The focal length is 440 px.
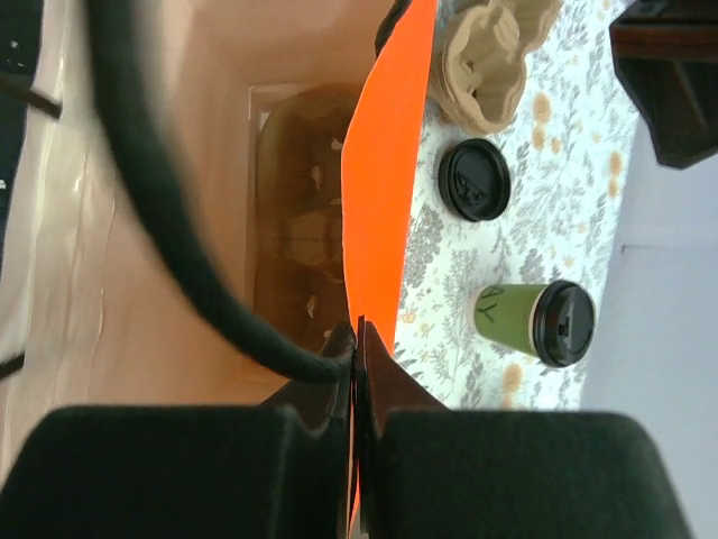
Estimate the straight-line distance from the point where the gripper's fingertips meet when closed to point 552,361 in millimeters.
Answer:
354

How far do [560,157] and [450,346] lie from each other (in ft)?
1.03

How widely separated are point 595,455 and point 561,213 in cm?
65.2

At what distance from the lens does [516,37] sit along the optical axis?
17.59 inches

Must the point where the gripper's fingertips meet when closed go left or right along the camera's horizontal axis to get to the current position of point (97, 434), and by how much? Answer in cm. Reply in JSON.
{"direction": "left", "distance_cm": 1.9}

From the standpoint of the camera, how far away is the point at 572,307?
43.9 centimetres

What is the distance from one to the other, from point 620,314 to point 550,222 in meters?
0.22

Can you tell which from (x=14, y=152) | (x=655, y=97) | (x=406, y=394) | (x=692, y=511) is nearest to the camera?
(x=406, y=394)

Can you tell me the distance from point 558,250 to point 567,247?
0.02 metres

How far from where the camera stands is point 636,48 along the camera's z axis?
6.17 inches

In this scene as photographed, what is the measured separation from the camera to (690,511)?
0.56 m

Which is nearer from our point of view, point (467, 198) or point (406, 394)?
point (406, 394)

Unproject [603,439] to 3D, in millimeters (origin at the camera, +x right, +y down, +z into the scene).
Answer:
(18, 12, 33)

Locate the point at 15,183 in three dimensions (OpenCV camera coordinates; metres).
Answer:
(-0.228, -0.060, 0.288)

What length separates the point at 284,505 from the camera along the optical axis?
1.45 inches

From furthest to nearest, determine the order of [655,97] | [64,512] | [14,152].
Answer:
[14,152], [655,97], [64,512]

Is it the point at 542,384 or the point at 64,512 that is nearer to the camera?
the point at 64,512

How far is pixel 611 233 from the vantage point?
2.293 feet

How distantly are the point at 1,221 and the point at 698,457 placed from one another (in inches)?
30.77

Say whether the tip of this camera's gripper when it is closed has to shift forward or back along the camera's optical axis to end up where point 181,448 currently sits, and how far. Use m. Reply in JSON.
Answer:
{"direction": "back", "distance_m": 0.117}

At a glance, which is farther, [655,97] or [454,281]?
[454,281]

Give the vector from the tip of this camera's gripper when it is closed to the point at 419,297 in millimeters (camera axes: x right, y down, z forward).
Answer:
(66, 5, 331)

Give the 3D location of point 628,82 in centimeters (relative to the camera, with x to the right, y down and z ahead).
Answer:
(10.6, -7.6, 17.2)

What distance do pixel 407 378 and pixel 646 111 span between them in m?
0.17

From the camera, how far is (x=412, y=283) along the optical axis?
0.47m

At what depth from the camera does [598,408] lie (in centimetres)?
68.0

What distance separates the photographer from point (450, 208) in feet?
1.59
